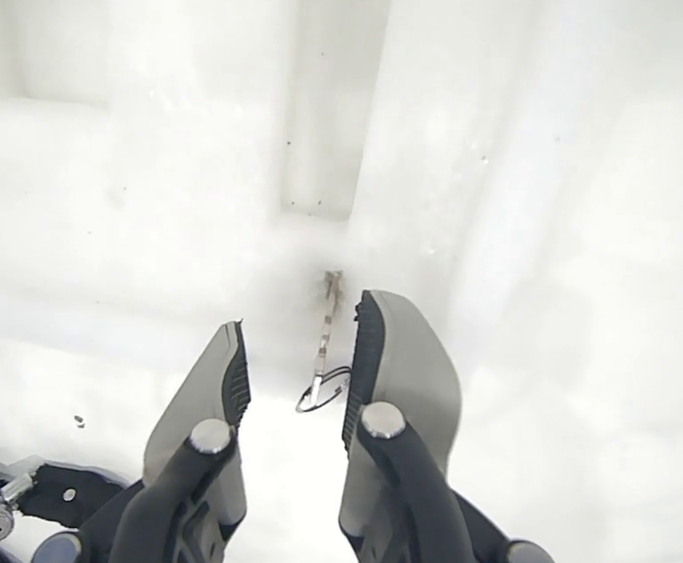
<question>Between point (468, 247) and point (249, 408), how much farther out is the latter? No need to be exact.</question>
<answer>50mm</answer>
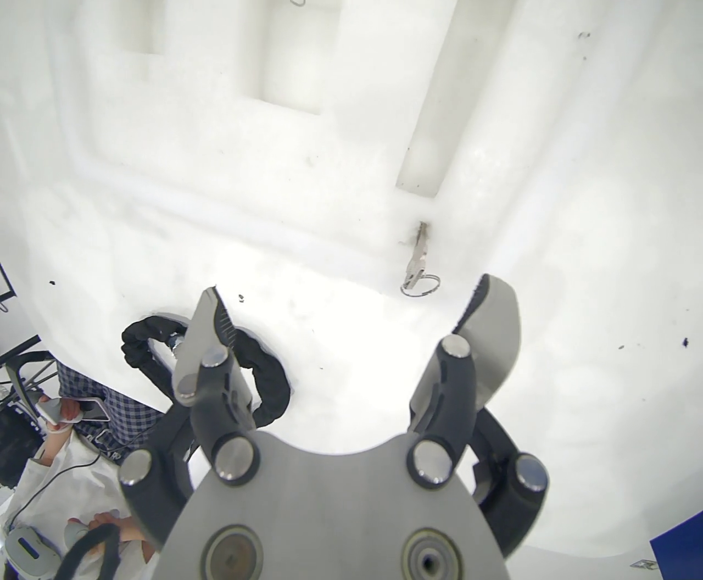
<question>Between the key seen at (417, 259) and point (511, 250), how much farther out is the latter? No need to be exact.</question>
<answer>21mm</answer>
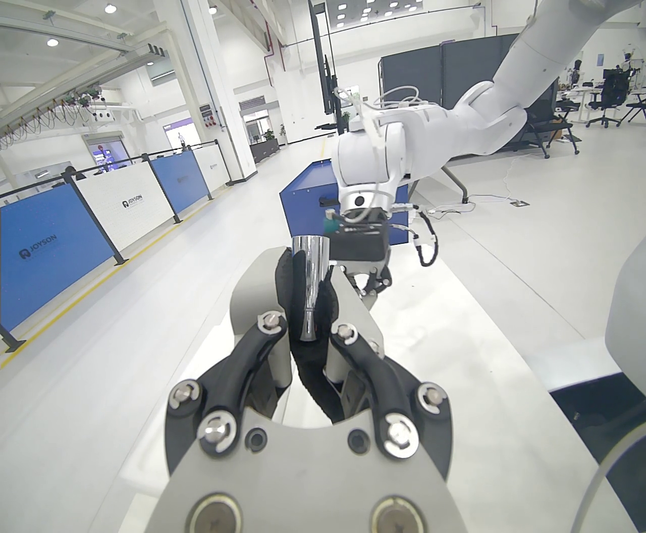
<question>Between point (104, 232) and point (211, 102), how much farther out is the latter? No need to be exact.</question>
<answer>1855mm</answer>
